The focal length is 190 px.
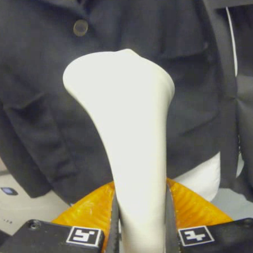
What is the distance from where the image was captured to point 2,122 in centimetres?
22.1

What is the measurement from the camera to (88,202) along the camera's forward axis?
0.342 ft

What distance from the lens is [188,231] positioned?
0.065 meters

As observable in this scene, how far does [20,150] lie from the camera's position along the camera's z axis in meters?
0.239

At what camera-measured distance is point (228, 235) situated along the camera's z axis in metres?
0.056
